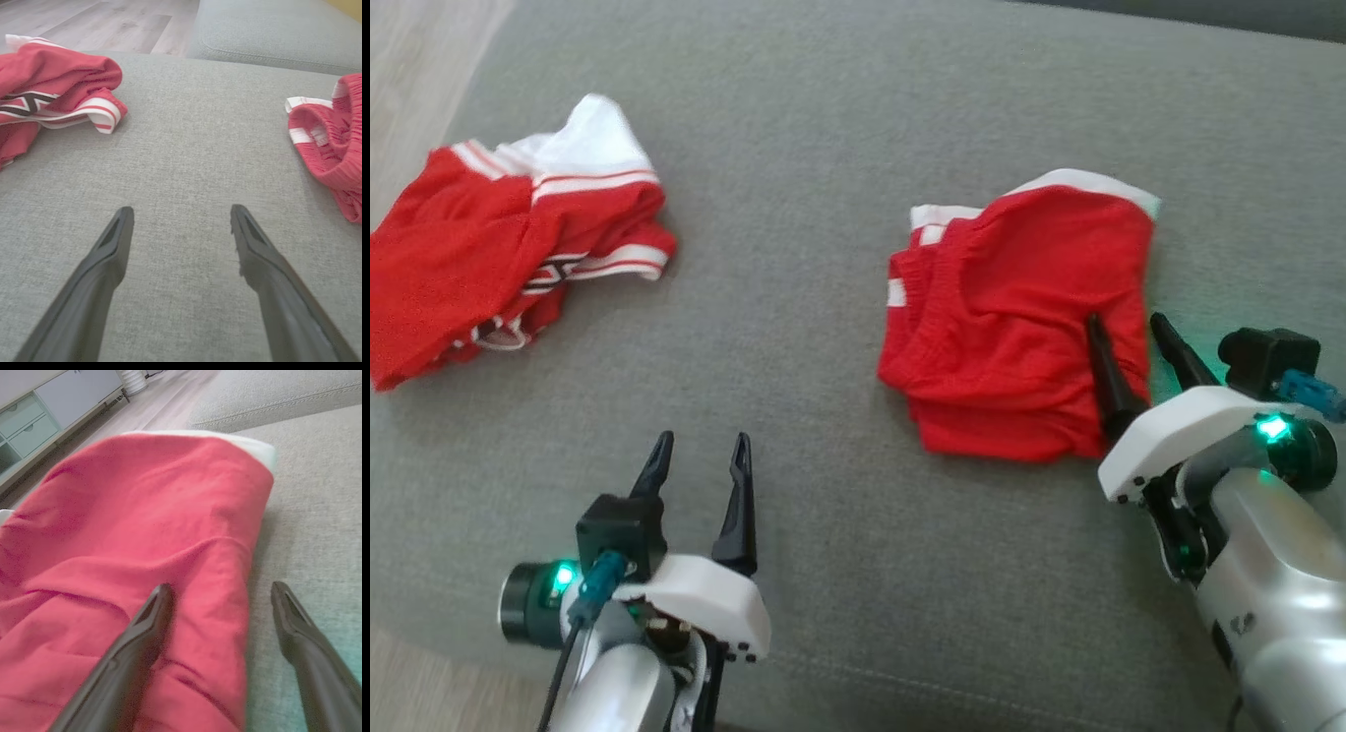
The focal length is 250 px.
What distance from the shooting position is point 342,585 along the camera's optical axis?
92 millimetres

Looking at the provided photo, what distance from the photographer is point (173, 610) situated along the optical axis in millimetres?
99

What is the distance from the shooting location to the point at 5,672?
0.097m

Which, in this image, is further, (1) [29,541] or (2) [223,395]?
(2) [223,395]

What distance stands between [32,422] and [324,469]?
2.439 m

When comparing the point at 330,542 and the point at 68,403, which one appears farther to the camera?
the point at 68,403

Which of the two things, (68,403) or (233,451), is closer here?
(233,451)

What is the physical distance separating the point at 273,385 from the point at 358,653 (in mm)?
454

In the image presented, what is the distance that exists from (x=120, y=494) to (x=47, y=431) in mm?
2439

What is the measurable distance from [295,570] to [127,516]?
0.086m

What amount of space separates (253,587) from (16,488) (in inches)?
99.83

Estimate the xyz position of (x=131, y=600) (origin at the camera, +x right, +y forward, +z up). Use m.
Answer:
(-0.020, 0.105, -0.020)

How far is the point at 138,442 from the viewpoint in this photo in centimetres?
13.3

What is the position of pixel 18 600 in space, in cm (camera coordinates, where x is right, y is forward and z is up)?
(-7.3, 12.1, -2.3)

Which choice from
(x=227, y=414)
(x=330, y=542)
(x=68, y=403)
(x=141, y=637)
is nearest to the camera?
(x=141, y=637)

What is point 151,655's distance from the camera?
0.082m

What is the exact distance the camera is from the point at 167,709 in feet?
0.231

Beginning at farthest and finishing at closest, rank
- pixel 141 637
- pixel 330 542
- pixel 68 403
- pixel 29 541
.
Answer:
1. pixel 68 403
2. pixel 29 541
3. pixel 330 542
4. pixel 141 637

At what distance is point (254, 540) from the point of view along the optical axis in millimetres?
109

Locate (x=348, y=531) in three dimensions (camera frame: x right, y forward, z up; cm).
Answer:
(7.8, 10.7, 1.0)

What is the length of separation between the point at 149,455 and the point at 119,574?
0.063 meters

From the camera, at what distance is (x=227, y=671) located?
0.072 m

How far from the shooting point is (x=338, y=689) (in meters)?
0.054
